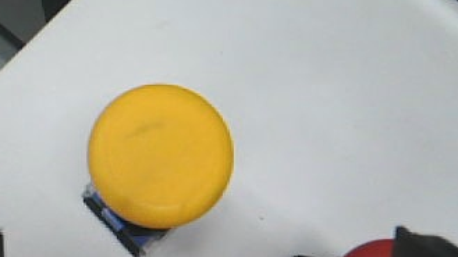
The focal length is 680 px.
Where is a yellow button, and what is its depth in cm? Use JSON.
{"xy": [162, 154], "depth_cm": 17.5}
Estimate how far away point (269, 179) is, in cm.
25.0
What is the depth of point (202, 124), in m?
0.178
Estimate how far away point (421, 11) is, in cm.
27.8
